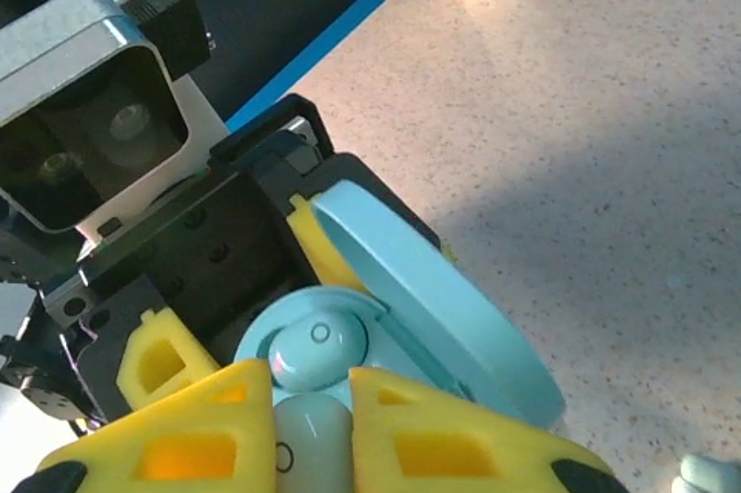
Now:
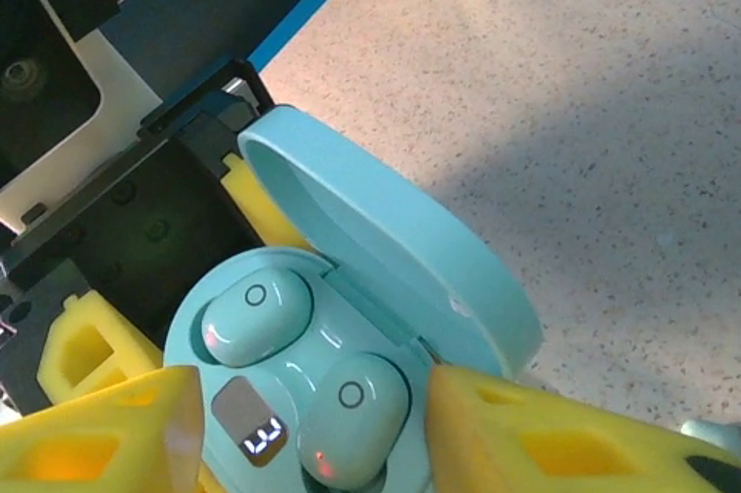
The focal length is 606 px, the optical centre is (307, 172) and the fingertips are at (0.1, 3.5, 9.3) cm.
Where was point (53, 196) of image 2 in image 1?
[128, 212]
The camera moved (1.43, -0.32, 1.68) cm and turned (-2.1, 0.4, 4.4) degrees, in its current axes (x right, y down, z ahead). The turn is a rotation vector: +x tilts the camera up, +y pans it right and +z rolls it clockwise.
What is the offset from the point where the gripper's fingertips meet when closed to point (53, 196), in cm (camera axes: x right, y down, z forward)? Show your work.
Same point in image 1: (128, 212)
Lens distortion: small
Corrected for the turn = (128, 212) rotated by (2.1, -0.4, -4.4) degrees = (127, 204)
Disparity in x = 127 - 53 = 74 px
Pixels from centre = 127 - 307 = -180 px
Depth = (focal length * move right - pixels from centre * move ahead) / disparity = (606 * 1.43 - (-180) * 1.68) / 74 = (866.58 - (-302.4)) / 74 = 1168.98 / 74 = 15.8 cm
Right of the camera = (x - centre x) * depth / focal length = (53 - 307) * 15.8 / 606 = -6.6 cm
Down from the camera = (y - centre y) * depth / focal length = (196 - 172) * 15.8 / 606 = 0.6 cm
Offset = (right, down, depth) - fingertips = (-6.6, 0.6, 15.8) - (0.1, 3.5, 9.3) = (-6.7, -2.9, 6.5) cm
Would closing now pinch that exact spot? no
